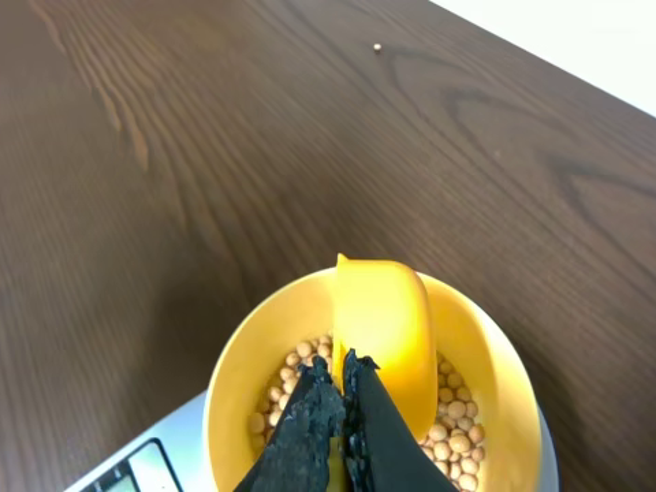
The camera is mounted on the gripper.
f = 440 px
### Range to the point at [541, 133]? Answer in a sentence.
I'd estimate 35.1 cm.

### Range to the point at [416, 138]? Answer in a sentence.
I'd estimate 35.6 cm.

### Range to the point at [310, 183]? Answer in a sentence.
I'd estimate 33.4 cm.

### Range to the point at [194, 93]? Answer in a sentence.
I'd estimate 40.7 cm.

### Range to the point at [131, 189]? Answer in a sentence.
I'd estimate 34.2 cm.

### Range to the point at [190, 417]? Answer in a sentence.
I'd estimate 21.7 cm.

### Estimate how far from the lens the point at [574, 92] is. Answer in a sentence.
It's roughly 37.8 cm from the lens.

